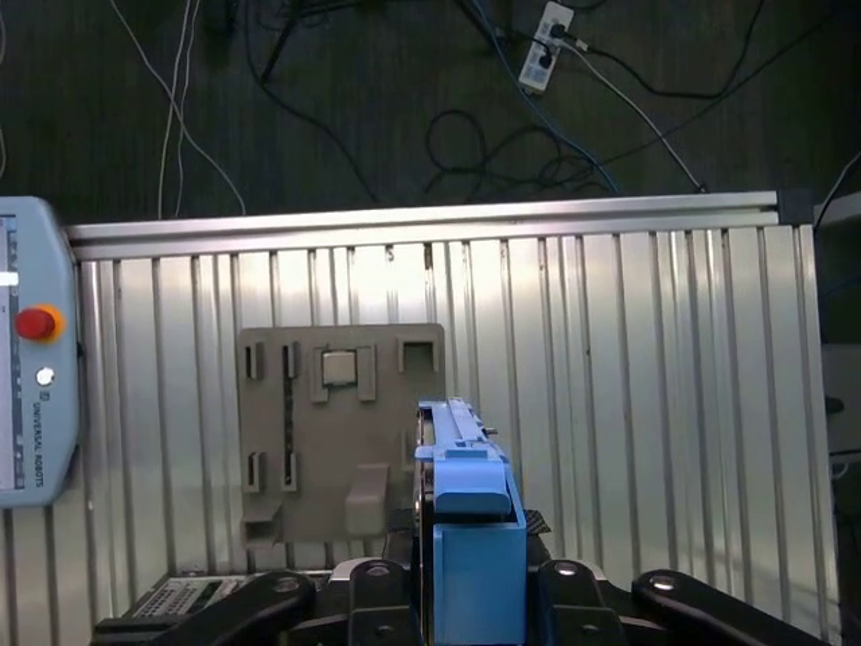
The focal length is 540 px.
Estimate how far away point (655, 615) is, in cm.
10.7
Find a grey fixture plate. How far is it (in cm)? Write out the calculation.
Pixel: (337, 431)
Edges: (340, 325), (346, 542)
Span in pixels = sqrt((346 - 340)^2 + (542 - 325)^2) = 217 px
Actual span: about 21.8 cm
Depth = focal length * actual span / span in pixels = 540 * 21.8 / 217 = 54.2 cm
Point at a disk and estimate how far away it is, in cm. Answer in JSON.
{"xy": [464, 499], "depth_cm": 12.1}
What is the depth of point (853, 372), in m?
1.122
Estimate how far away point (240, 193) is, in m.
1.382
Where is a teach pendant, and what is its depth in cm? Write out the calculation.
Pixel: (34, 355)
Edges: (40, 199), (40, 505)
Span in pixels = 505 - 199 = 306 px
Actual span: about 29.2 cm
Depth = focal length * actual span / span in pixels = 540 * 29.2 / 306 = 51.5 cm
